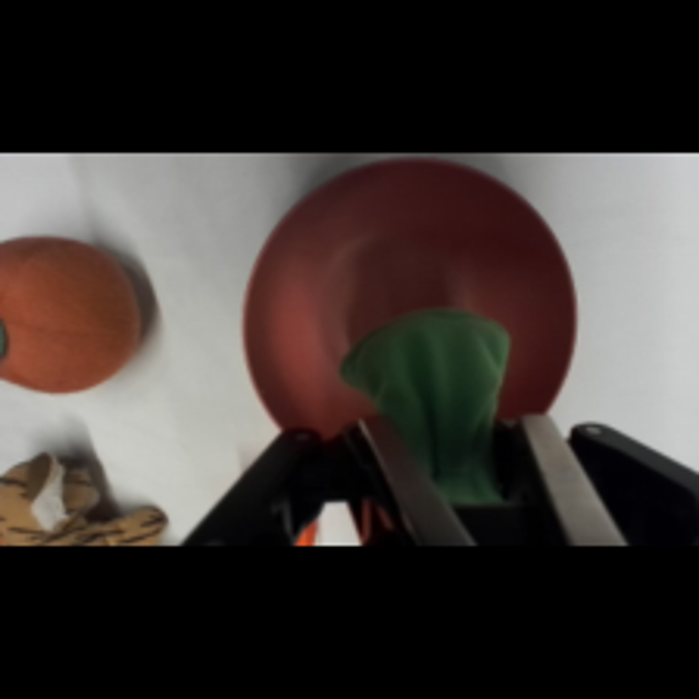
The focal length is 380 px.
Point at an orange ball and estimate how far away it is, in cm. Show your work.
Pixel: (70, 313)
Endpoints: (70, 241), (70, 391)
Size in the image = 391 - 241 = 150 px
Actual size ~ 8.6 cm
Distance from the camera = focal length * actual size / size in the image = 380 * 8.6 / 150 = 21.8 cm
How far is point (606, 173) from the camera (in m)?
0.23
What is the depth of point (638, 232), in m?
0.24
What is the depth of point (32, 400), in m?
0.28
